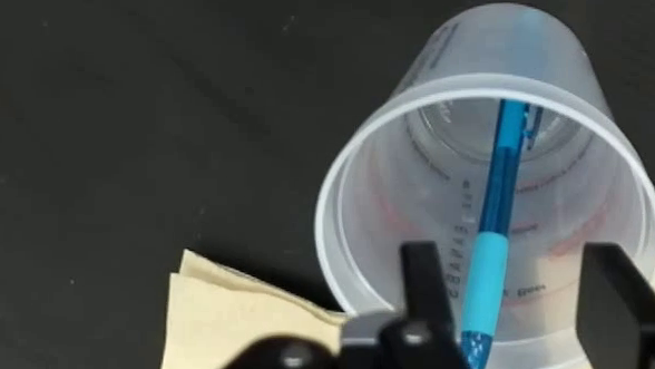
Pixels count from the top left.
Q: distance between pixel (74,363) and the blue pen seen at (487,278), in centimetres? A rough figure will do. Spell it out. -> twenty-eight centimetres
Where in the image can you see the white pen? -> not visible
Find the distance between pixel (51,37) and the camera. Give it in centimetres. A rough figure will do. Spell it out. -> thirty-five centimetres
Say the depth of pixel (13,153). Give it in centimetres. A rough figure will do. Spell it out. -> thirty-eight centimetres
